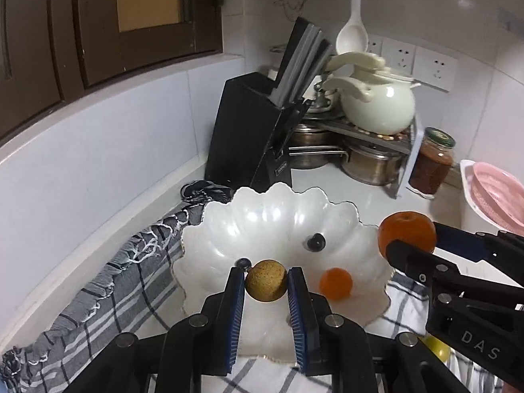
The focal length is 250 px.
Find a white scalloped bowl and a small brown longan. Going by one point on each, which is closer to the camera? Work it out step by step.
White scalloped bowl: at (269, 220), depth ≈ 40.0 cm
Small brown longan: at (267, 281), depth ≈ 11.7 cm
Compare the depths: 11.7 < 40.0
Answer: small brown longan
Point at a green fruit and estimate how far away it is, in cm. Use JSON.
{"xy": [437, 347], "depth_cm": 21.2}
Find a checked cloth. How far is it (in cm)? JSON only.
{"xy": [269, 392], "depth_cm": 22.8}
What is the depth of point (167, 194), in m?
0.44
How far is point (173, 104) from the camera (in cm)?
39.0
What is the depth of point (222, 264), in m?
0.35
